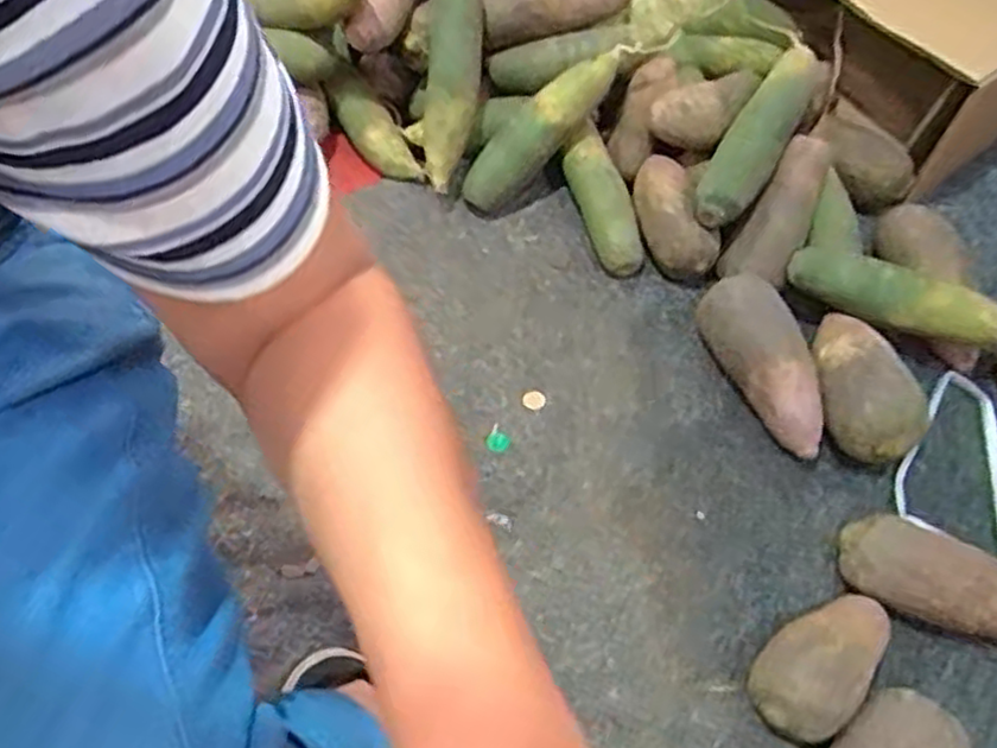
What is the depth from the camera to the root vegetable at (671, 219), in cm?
79.2
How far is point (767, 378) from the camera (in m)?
0.702
